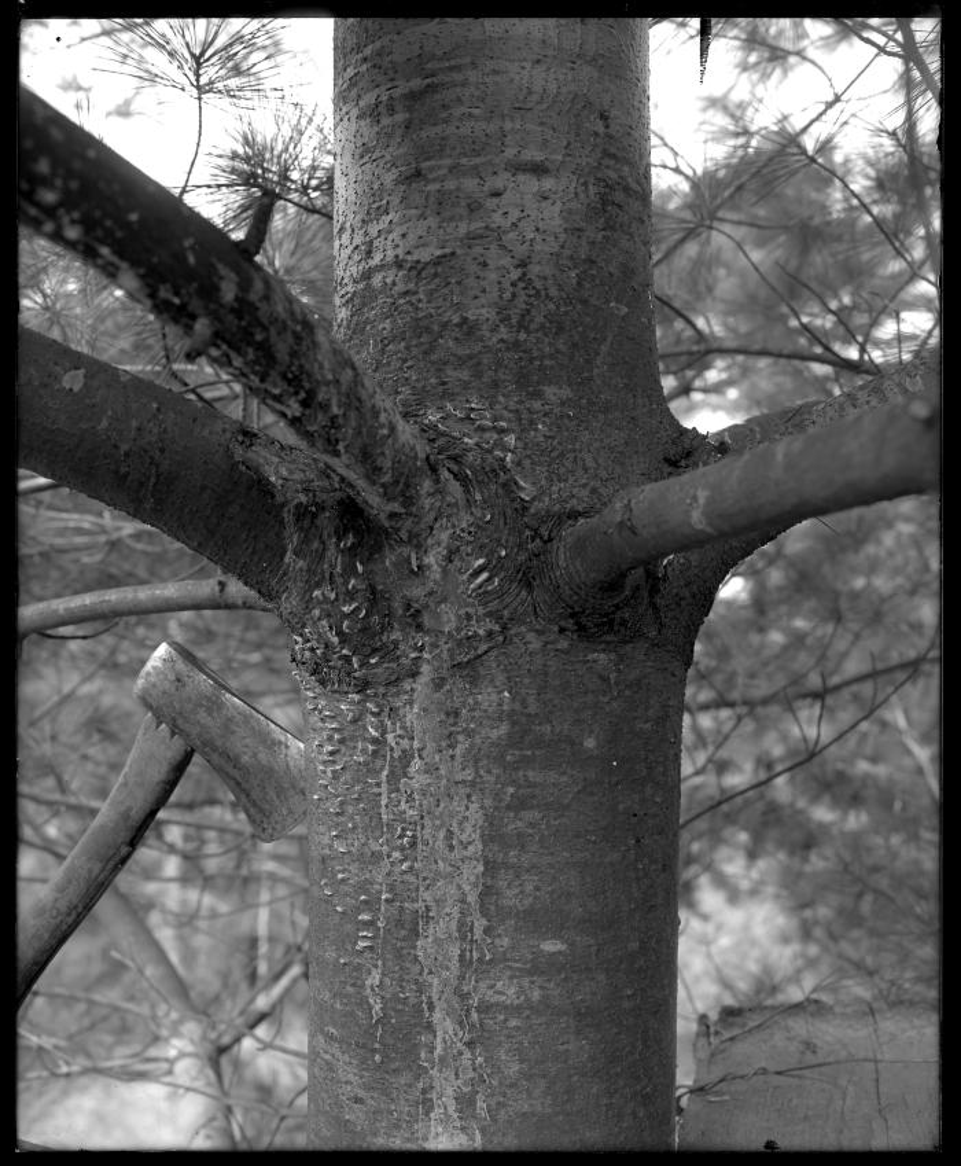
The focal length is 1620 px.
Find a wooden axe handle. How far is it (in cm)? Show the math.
Pixel: (99, 850)
Edge pixels: (17, 1004), (173, 735)
Apparent size = sqrt((173 - 17)^2 + (1004 - 735)^2) = 311 px
Physical size: about 28.5 cm
Depth = focal length * physical size / apparent size = 1620 * 28.5 / 311 = 148.5 cm
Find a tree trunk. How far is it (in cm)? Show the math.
Pixel: (448, 563)
Edge pixels: (374, 28), (538, 1140)
Apparent size = sqrt((538 - 374)^2 + (1140 - 28)^2) = 1124 px
Physical size: about 76.9 cm
Depth = focal length * physical size / apparent size = 1620 * 76.9 / 1124 = 110.8 cm
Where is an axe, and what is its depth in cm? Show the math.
Pixel: (151, 786)
Edge pixels: (17, 1006), (247, 703)
Apparent size = sqrt((247 - 17)^2 + (1006 - 703)^2) = 380 px
Physical size: about 34.6 cm
Depth = focal length * physical size / apparent size = 1620 * 34.6 / 380 = 147.5 cm
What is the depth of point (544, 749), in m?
1.096
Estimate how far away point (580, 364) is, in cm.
113.9
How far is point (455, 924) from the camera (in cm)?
109.0
